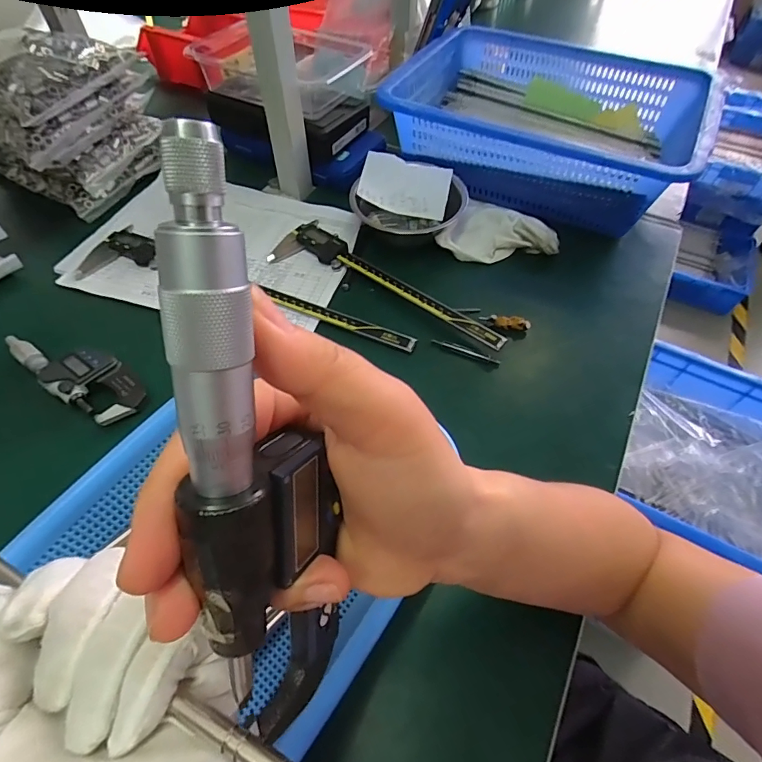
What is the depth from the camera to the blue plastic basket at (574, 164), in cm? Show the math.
Edges: (376, 94), (707, 160)
True span parallel to the image plane: about 41.4 cm
Span in pixels = sqrt((707 - 376)^2 + (160 - 94)^2) = 338 px
Focal length: about 450 px
Depth = focal length * true span / span in pixels = 450 * 41.4 / 338 = 55.1 cm
